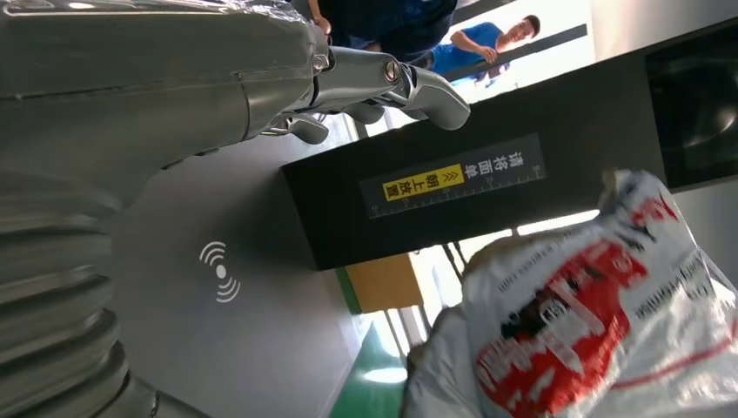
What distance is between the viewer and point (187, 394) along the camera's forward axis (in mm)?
253

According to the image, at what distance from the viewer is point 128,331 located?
22.6 centimetres
